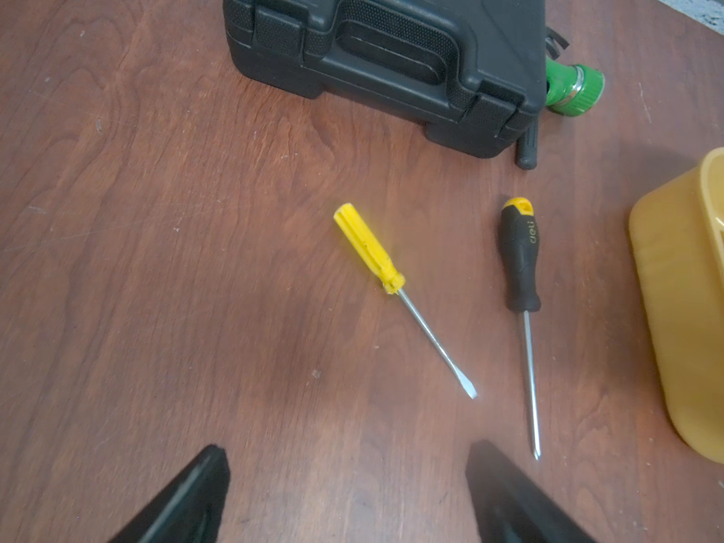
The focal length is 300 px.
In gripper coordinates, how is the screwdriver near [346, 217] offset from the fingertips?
left: 0.3 cm / up: 2.5 cm / forward: 15.0 cm
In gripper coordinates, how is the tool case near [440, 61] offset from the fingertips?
right: 7.0 cm / up: 12.2 cm / forward: 22.1 cm
